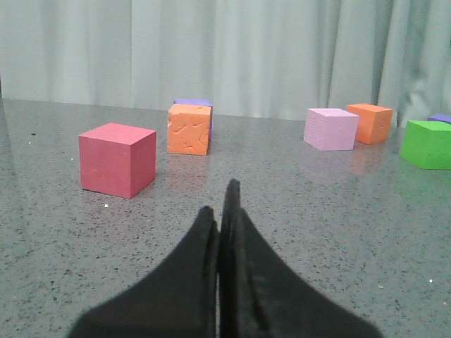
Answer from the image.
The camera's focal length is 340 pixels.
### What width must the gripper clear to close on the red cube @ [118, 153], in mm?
Just about 80 mm.

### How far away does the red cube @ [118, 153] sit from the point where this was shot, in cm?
About 35.2 cm.

